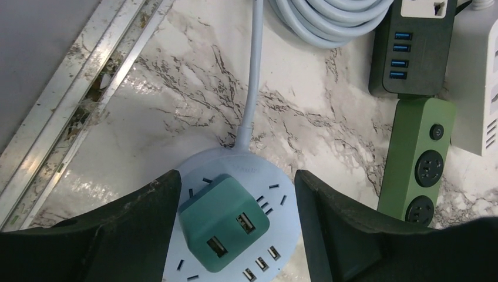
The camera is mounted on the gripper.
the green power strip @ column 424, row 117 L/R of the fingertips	right
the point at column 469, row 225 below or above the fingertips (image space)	below
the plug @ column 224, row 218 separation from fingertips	3.1 cm
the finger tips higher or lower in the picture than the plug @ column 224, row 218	higher
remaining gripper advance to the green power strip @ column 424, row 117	8.4 cm
